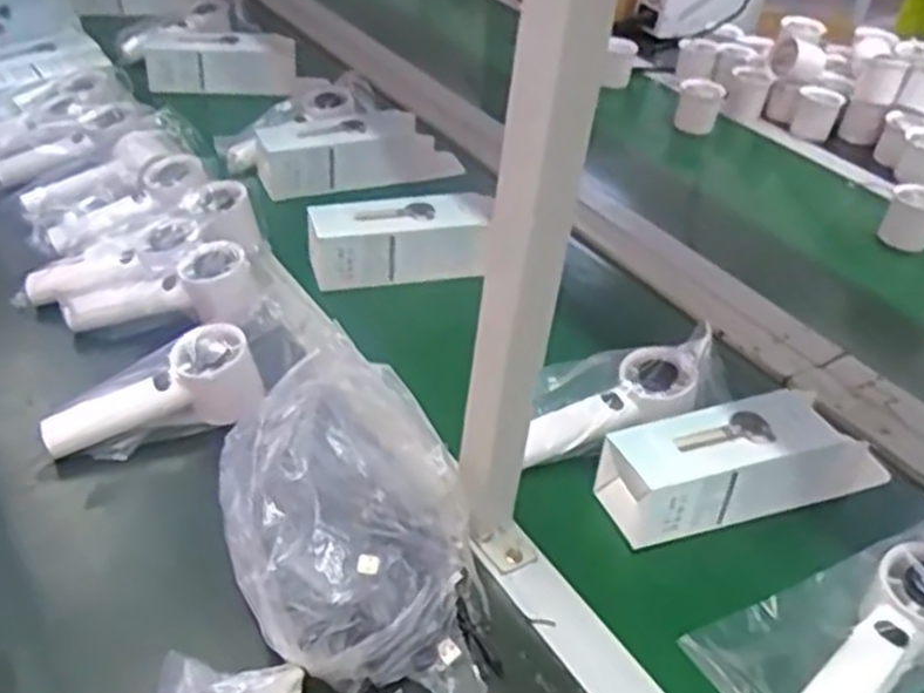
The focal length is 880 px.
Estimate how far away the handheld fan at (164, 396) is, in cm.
66.2
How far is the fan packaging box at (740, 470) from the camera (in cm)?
64.5
